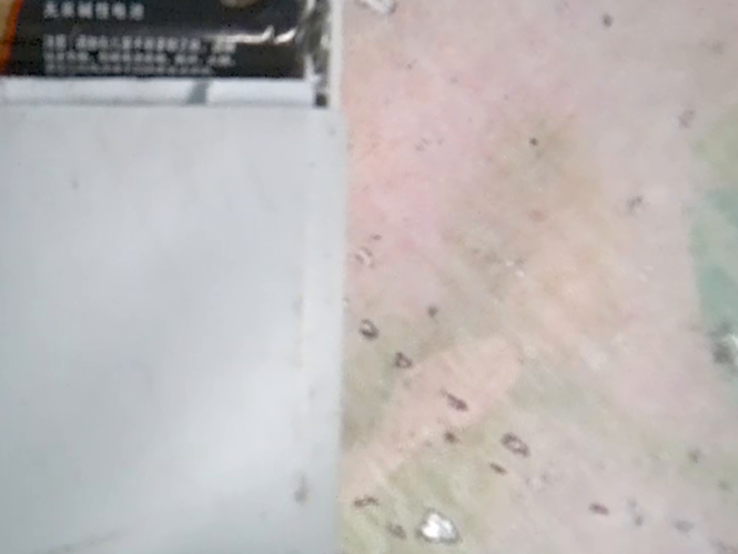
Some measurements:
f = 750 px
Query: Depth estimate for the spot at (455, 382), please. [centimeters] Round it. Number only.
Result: 11
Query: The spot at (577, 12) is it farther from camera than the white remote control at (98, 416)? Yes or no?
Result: Yes
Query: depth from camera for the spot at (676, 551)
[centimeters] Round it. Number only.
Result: 12
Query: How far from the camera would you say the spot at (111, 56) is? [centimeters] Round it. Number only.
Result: 8
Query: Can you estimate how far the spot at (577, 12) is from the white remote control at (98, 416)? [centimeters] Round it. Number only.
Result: 8
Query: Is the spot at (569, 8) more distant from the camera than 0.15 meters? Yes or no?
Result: No
